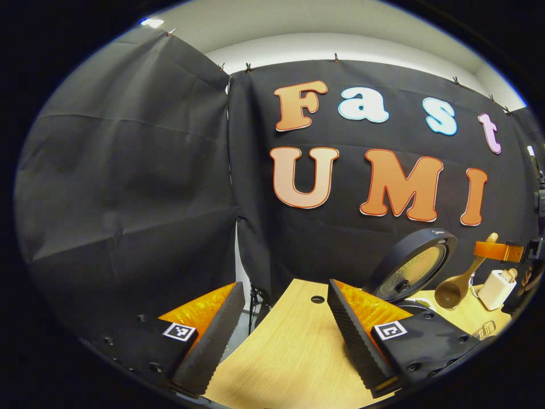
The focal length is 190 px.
Out of the spot at (x=187, y=313) and the spot at (x=288, y=252), which one is the farther away?
Answer:
The spot at (x=288, y=252)
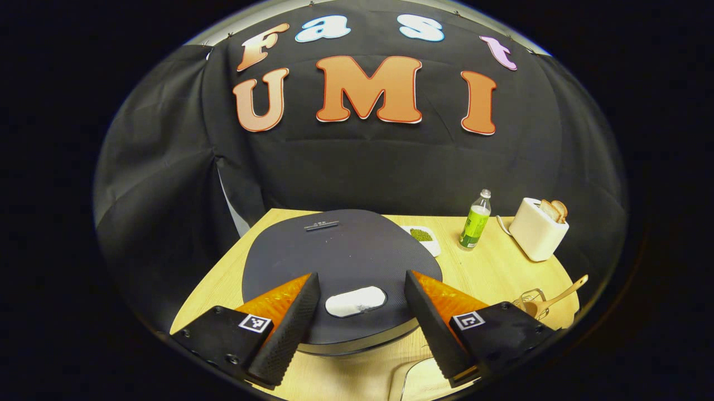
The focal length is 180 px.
Out of the spot at (x=321, y=179) and the spot at (x=423, y=120), which one is the farther away?
Answer:
The spot at (x=321, y=179)
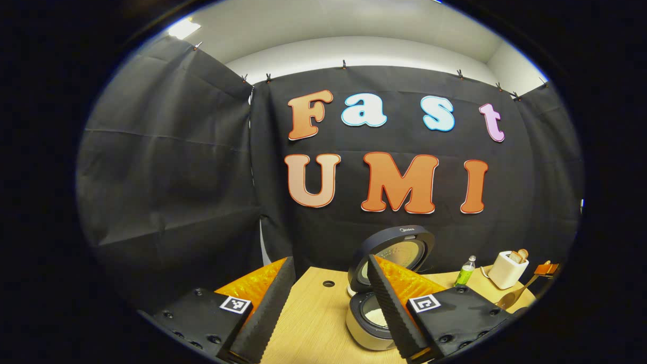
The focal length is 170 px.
Out of the spot at (x=181, y=160) and the spot at (x=447, y=290), which one is the farther away?
Answer:
The spot at (x=181, y=160)
